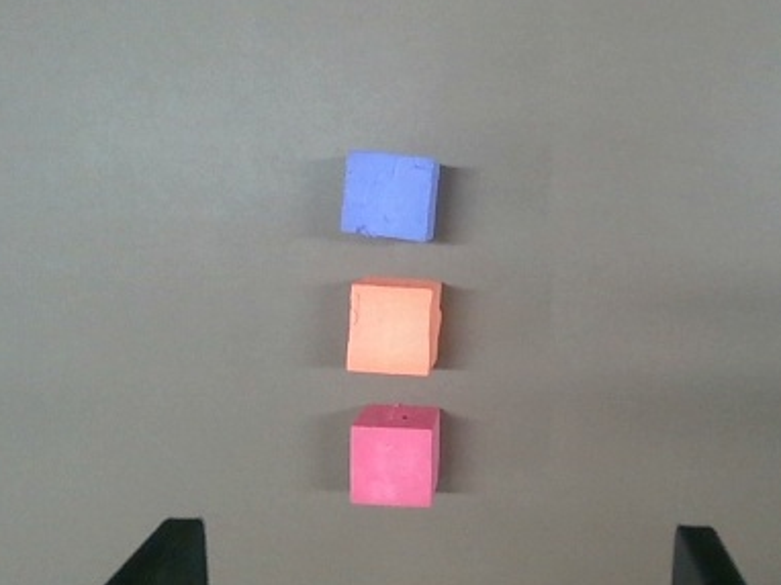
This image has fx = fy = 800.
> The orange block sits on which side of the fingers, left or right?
left
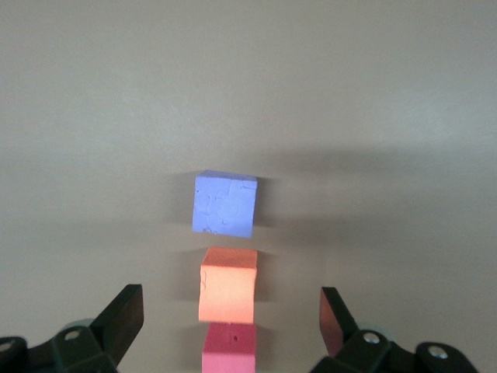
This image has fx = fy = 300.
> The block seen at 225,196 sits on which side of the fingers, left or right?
left
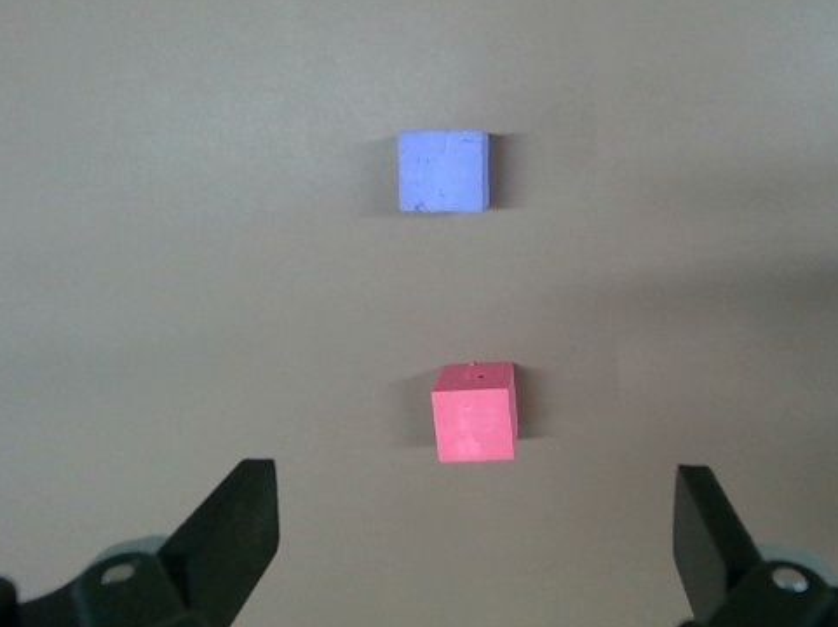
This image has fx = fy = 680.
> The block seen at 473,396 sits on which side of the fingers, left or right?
left
